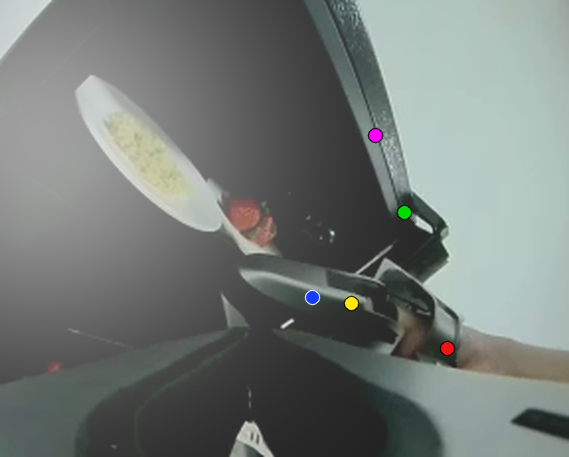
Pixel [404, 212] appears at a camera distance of 13.0 inches.
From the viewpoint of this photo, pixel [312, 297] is 6.6 inches away.
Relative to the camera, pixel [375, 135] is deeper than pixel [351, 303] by 2.0 inches.
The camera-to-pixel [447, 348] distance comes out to 6.6 inches.
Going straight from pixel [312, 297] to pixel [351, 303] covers 0.9 inches.
